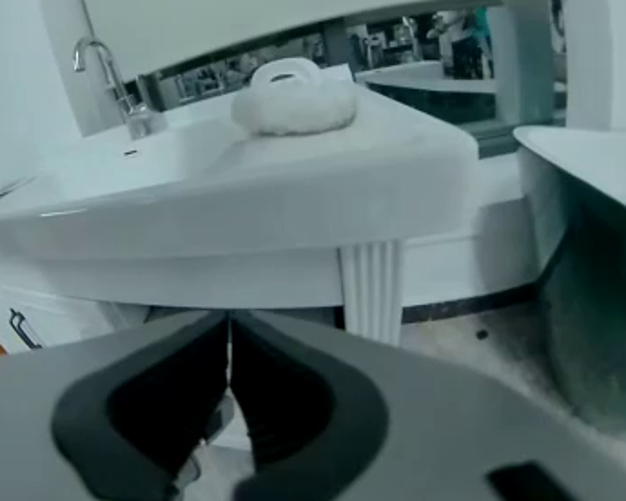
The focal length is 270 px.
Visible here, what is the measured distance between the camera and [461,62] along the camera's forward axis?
3.612 ft

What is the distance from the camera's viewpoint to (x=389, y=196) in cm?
13.8

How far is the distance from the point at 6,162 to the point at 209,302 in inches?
46.46

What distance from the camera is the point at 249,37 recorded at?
0.575 m

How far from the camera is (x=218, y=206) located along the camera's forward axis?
0.470ft

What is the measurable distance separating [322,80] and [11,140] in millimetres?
1123

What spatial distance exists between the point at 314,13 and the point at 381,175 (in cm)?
69.6

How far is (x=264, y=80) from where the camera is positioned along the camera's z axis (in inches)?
12.46

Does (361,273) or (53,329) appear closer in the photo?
(361,273)

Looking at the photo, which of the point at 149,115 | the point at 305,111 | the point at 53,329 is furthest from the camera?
the point at 149,115

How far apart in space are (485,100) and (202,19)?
4.393ft

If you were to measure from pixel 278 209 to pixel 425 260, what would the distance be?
83.7 centimetres

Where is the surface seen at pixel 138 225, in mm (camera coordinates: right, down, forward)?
(-111, -11, 154)

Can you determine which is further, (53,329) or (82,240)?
(53,329)

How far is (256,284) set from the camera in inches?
8.80

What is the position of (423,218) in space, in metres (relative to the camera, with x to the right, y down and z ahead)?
(0.058, -0.015, 0.146)

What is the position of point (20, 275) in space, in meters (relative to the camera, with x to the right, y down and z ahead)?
(-0.398, 0.066, 0.259)

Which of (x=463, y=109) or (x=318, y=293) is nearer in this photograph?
(x=318, y=293)

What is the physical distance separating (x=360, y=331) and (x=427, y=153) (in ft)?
0.563

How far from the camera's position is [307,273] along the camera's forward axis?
216mm

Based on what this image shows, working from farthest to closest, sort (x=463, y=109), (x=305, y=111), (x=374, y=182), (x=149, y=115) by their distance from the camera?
(x=463, y=109), (x=149, y=115), (x=305, y=111), (x=374, y=182)

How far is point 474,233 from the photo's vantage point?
0.819 m

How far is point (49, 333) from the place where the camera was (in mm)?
349
